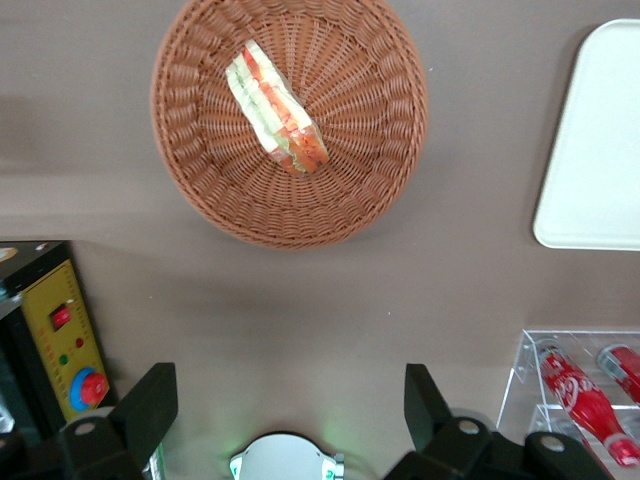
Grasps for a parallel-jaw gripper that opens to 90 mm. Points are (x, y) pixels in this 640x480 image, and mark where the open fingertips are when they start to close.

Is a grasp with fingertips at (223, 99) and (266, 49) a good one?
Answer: No

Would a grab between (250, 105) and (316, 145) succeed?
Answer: No

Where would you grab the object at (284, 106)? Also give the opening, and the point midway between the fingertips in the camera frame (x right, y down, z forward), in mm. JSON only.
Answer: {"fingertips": [[245, 144], [312, 87]], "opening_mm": 84, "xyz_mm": [-43, -123, 371]}

